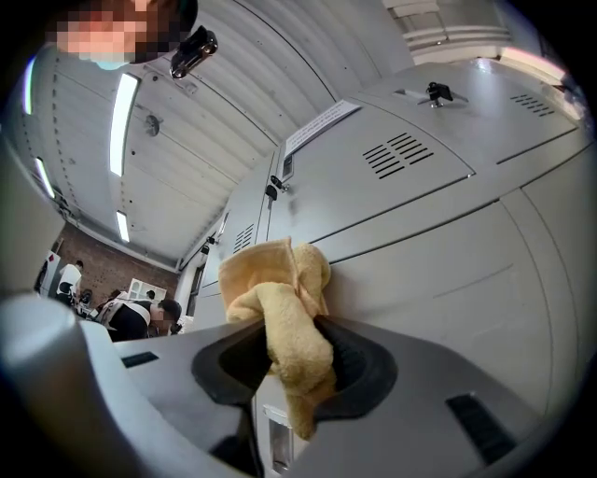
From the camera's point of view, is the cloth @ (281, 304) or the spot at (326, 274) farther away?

the spot at (326, 274)

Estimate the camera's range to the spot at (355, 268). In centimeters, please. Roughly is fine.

11 cm

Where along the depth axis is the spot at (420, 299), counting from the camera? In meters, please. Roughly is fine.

0.07 m

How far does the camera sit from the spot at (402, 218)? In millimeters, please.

100 mm

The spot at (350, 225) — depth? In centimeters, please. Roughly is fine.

13 cm

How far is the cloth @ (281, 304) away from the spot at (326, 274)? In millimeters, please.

48 mm

